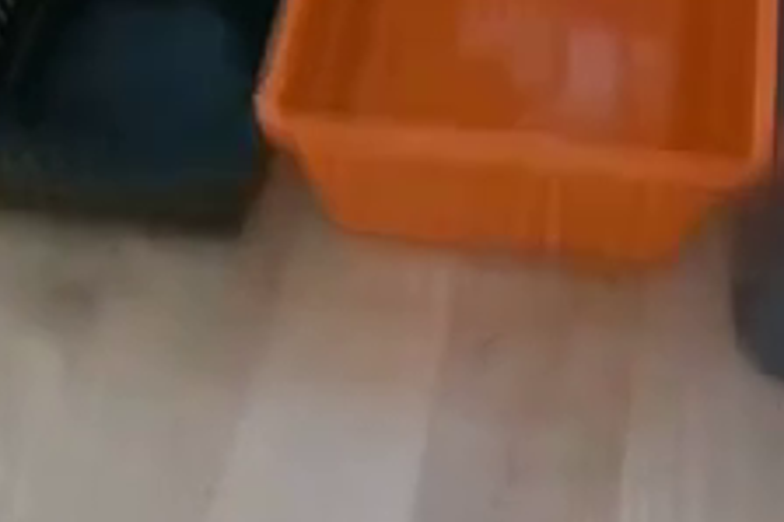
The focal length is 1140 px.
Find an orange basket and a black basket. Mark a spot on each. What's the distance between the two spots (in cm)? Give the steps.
Orange basket: at (516, 103), depth ≈ 32.0 cm
Black basket: at (50, 61), depth ≈ 34.3 cm
Difference in the image plane ≈ 13.8 cm
Depth difference = 34.3 − 32.0 = 2.3 cm
Straight-line distance = √(difference in the image plane² + depth difference²) = √(13.8² + 2.3²) = 14.0 cm
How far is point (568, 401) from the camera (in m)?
0.28
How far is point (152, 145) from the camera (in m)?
0.33
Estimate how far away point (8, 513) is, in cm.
27.8
